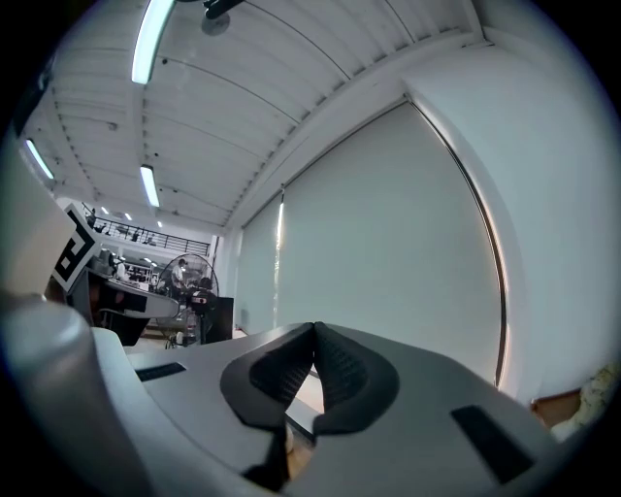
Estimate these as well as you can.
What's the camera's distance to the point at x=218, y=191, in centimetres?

289.3 centimetres

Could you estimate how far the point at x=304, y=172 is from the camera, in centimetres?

198.2 centimetres

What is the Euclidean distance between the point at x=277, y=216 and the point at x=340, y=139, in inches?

56.5 inches

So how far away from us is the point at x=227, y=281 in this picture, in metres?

3.343 metres

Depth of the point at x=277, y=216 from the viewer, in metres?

2.308 metres

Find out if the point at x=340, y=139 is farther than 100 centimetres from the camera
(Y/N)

Y

